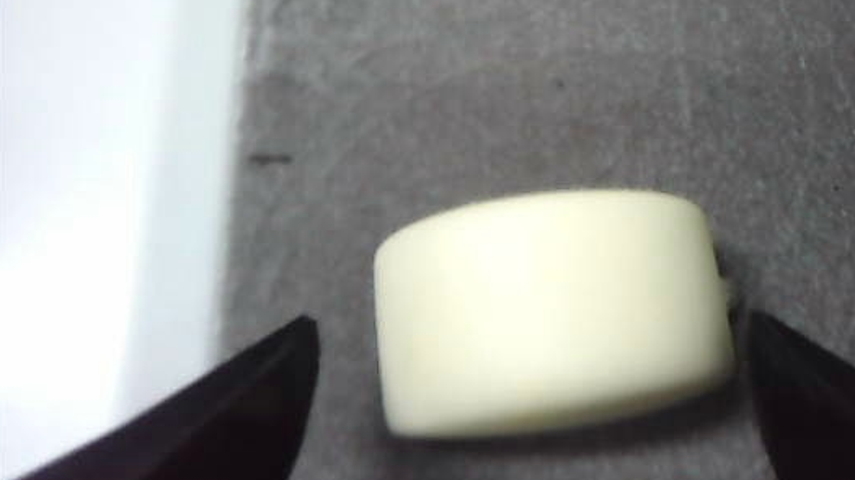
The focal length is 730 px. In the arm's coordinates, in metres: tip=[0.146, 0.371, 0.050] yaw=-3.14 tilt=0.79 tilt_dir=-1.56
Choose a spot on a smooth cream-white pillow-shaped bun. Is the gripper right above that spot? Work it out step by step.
Smooth cream-white pillow-shaped bun: pixel (547, 311)
Spot straight below the gripper: (536, 339)
Offset right in the picture ≈ 0.002 m
Offset up in the picture ≈ 0.001 m
Picture right, in the arm's axes = (cos(yaw), sin(yaw)) = (cos(-3.14), sin(-3.14)) = (-1.000, -0.002)
Picture up, in the arm's axes = (-sin(yaw), cos(yaw)) = (0.002, -1.000)
Move = offset right × picture right + offset up × picture up = 0.002 × (-1.000, -0.002) + 0.001 × (0.002, -1.000) = (-0.002, -0.001) m
Target = tip + move = (0.146, 0.371) + (-0.002, -0.001) = (0.144, 0.370) m
Length of the move = √((-0.002)² + (-0.001)²) = 0.002 m
Lined up (within 0.02 m)? 0.002 < 0.02, so yes
